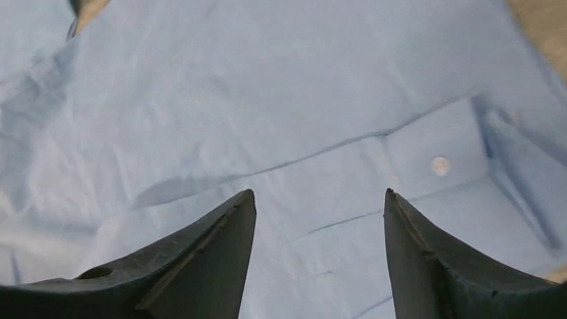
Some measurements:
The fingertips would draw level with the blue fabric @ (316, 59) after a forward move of 15 cm.
